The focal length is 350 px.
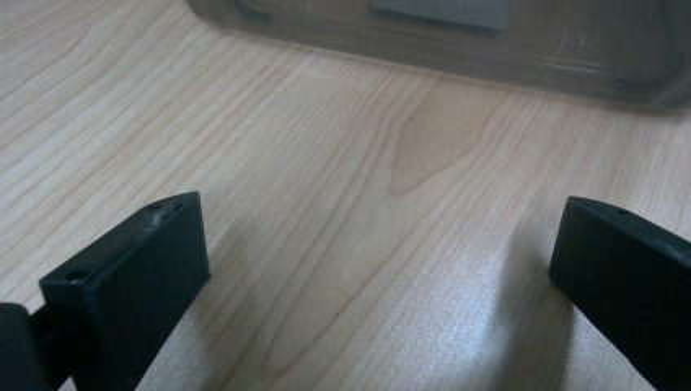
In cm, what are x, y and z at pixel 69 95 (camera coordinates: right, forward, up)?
(-9.4, 12.0, 3.4)

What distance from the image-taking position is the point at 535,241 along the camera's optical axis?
97mm

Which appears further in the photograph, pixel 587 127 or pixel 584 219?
pixel 587 127

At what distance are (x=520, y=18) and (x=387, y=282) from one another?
0.114 meters

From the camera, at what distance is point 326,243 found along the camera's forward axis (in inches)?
3.86

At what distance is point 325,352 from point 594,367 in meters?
0.065

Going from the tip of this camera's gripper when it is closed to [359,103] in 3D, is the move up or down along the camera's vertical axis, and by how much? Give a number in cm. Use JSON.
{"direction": "up", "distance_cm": 3.7}

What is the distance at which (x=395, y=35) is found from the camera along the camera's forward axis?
0.130 m

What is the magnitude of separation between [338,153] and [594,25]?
11.1 centimetres

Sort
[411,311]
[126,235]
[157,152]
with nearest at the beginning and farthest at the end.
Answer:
[126,235] < [411,311] < [157,152]

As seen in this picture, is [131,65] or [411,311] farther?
[131,65]

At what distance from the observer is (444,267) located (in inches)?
3.72

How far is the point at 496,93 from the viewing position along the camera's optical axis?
0.388 ft

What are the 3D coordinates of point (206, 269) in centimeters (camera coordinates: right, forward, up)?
(-3.6, 9.2, -2.0)

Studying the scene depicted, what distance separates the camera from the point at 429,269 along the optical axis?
94mm

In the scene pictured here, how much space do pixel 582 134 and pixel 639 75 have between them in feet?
0.118

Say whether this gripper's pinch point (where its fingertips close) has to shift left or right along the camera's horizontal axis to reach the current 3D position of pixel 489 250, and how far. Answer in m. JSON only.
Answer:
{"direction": "right", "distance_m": 0.029}

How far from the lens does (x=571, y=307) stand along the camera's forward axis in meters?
0.088

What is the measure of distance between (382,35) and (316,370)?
0.372ft

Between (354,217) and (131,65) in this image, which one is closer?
(354,217)

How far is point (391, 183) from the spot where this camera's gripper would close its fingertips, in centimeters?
1.3

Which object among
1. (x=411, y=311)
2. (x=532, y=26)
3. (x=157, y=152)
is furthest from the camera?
(x=532, y=26)

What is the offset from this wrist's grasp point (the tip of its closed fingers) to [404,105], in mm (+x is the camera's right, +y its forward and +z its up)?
(10, 4, 36)

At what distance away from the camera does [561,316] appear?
0.291ft

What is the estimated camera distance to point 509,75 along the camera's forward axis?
12.1cm

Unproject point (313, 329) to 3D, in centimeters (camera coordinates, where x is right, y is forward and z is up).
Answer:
(-0.8, 8.9, -3.4)

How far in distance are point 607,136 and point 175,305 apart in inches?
5.15
